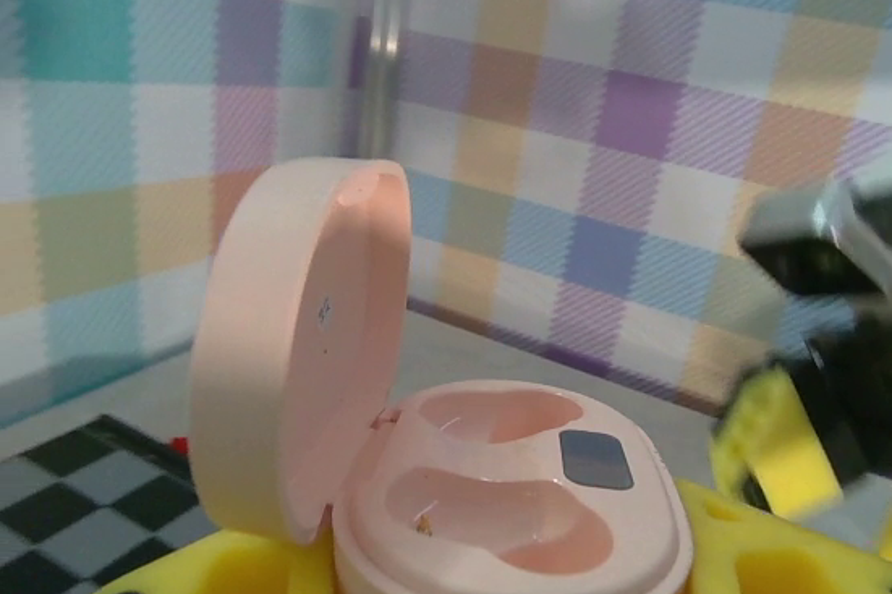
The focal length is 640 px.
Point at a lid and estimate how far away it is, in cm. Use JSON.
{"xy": [266, 479], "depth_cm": 5.8}
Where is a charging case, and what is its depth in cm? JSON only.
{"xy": [507, 520], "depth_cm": 7.0}
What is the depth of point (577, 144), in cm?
77.3
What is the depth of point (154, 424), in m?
0.52
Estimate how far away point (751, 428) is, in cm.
24.5
